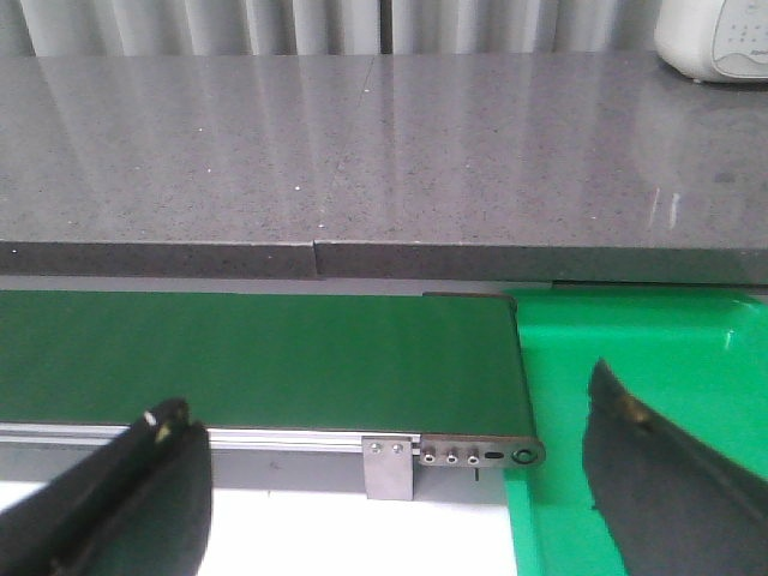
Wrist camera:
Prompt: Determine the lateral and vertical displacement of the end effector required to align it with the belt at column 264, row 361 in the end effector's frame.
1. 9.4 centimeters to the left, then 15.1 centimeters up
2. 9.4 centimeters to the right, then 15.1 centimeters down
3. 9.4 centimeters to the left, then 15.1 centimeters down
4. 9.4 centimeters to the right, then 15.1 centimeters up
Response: 3

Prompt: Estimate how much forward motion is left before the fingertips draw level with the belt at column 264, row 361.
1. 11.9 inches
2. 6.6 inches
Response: 1

